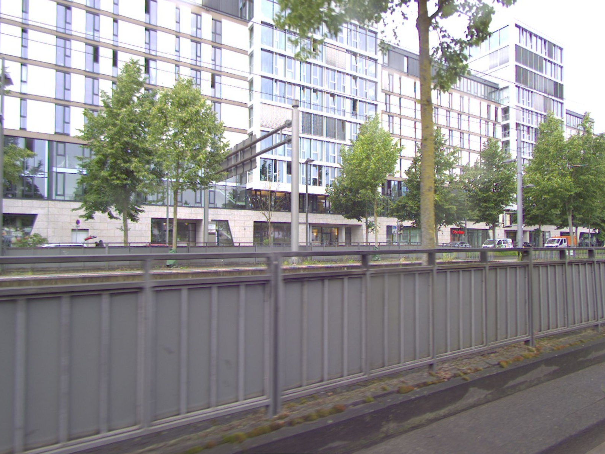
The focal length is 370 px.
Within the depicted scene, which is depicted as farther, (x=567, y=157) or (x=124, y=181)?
(x=567, y=157)

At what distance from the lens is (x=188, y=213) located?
38.3m

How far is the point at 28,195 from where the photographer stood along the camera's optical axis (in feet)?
102

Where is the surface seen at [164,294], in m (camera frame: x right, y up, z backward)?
(-3.17, -1.47, -8.39)

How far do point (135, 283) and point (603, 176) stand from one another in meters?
32.1

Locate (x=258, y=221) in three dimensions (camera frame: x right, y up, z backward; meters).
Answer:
(-5.39, 0.68, -44.77)

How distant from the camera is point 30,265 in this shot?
11503 millimetres

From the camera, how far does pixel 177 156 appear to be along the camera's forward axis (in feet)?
41.7

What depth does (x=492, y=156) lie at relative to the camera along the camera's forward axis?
1815 inches

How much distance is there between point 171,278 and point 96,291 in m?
2.43

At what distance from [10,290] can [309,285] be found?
7385 millimetres

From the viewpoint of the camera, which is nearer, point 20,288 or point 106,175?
point 20,288

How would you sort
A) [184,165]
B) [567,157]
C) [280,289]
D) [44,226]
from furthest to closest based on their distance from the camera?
[44,226], [567,157], [184,165], [280,289]

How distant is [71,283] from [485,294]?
32.4ft

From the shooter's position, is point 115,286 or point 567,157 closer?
point 115,286

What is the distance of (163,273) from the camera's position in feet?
35.6

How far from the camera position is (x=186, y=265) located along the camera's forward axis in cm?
1287

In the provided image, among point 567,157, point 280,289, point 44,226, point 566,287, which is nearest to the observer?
point 566,287

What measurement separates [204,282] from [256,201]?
1270 inches

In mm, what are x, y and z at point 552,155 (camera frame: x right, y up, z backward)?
(18391, 5042, -28210)

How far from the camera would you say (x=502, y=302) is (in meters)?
3.50

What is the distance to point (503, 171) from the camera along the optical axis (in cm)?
4394

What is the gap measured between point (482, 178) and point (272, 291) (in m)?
41.3
